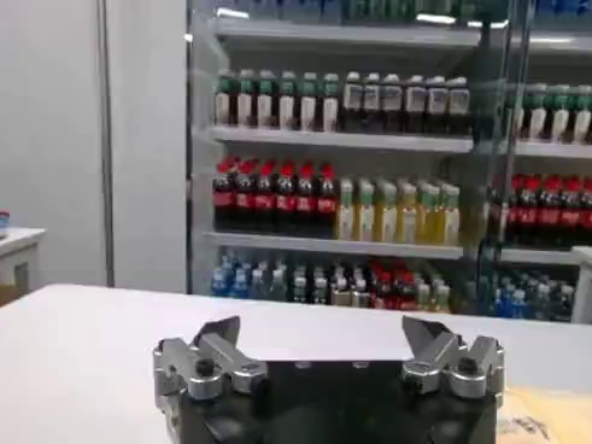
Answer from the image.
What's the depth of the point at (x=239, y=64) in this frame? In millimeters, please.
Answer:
1653 mm
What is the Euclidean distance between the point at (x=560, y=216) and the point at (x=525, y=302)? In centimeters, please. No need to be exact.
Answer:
32 cm
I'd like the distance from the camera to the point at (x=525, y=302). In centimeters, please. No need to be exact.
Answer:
138 cm
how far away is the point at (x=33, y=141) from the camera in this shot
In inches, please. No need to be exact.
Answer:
80 in
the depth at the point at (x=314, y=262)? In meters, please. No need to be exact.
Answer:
1.61 m
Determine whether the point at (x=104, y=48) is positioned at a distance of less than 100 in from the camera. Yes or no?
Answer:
Yes
